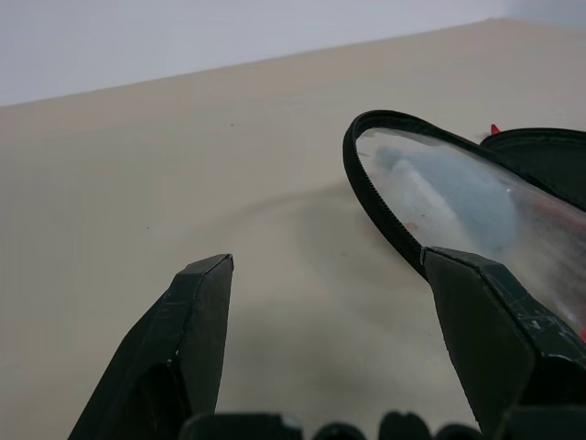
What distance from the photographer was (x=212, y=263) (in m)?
0.090

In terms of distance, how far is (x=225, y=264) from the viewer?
96 mm

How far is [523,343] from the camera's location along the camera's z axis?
2.40 inches

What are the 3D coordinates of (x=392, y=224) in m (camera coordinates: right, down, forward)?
(0.038, 0.001, 0.138)

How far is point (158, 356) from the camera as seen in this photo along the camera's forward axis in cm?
6.0

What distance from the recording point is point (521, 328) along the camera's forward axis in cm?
6.2

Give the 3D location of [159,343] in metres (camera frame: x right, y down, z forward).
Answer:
(-0.023, 0.021, 0.062)

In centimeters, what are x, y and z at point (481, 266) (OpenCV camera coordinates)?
(4.1, 1.0, 7.7)

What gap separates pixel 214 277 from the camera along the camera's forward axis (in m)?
0.084

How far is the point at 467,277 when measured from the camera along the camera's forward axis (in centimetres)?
7.9

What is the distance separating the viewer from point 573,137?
1.036 feet

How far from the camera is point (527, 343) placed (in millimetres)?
61
